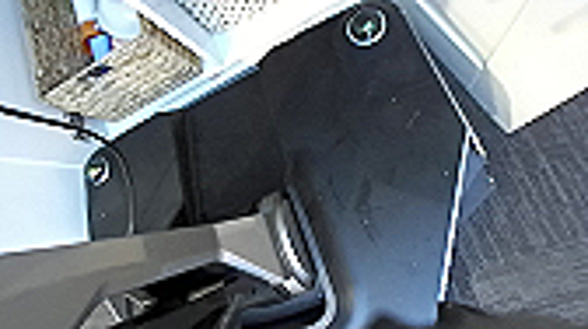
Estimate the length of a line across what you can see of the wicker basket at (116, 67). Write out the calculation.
True size: about 34.8 cm
Endpoints: (33, 48), (183, 83)
Size in pixels = sqrt((183 - 33)^2 + (83 - 48)^2) = 154 px
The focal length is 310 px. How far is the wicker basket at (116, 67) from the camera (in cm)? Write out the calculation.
Depth = focal length * true size / size in pixels = 310 * 34.8 / 154 = 70.1 cm
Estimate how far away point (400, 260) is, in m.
0.366
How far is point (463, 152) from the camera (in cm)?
36.5
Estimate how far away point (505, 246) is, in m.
0.585
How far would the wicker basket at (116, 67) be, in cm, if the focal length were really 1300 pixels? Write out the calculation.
Depth = focal length * true size / size in pixels = 1300 * 34.8 / 154 = 293.8 cm
